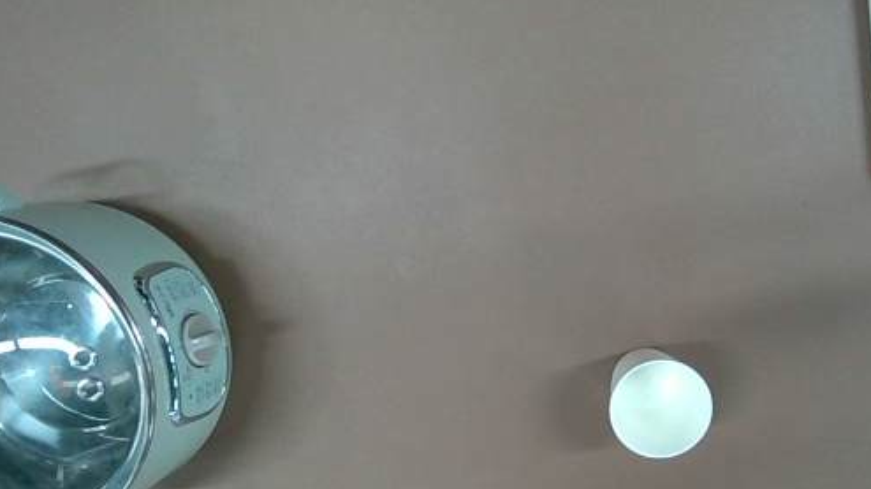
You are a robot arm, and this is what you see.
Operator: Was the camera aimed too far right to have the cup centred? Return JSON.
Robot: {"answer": "no"}
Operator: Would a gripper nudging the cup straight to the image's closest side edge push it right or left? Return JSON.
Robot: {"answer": "right"}
